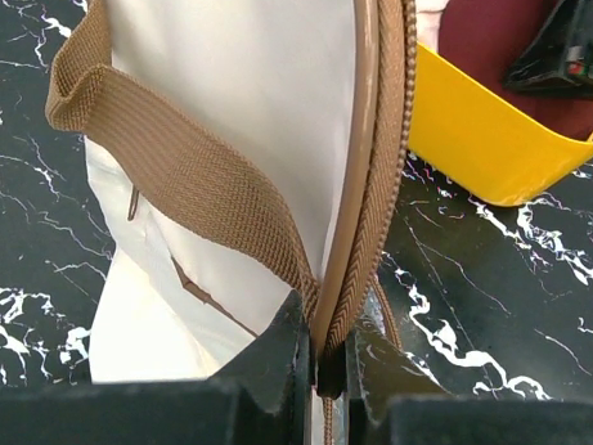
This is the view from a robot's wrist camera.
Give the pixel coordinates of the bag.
(223, 84)
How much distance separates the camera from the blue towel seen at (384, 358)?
I can't spot any blue towel.
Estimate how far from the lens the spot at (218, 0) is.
Roughly 130 millimeters.
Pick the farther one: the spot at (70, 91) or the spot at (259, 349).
The spot at (70, 91).
